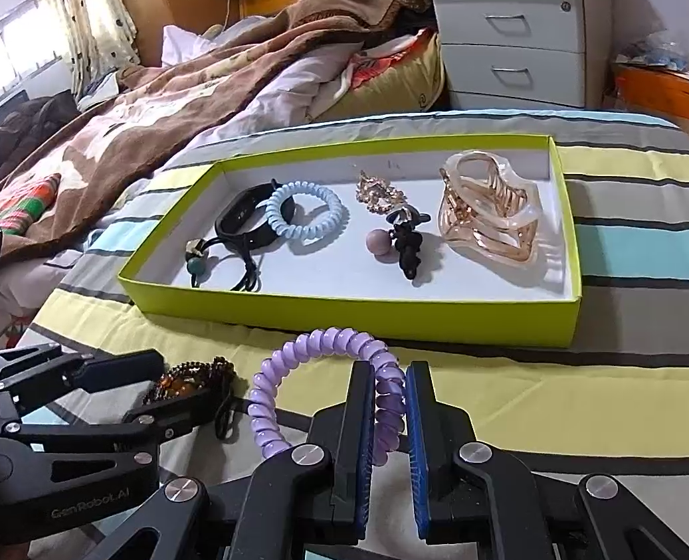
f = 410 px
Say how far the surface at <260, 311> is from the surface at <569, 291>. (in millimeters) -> about 156mm
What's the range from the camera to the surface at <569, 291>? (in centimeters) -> about 17.6cm
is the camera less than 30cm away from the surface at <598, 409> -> yes
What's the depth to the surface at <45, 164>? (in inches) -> about 49.6in
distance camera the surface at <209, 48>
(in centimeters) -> about 150.1cm
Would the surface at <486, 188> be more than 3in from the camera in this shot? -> yes
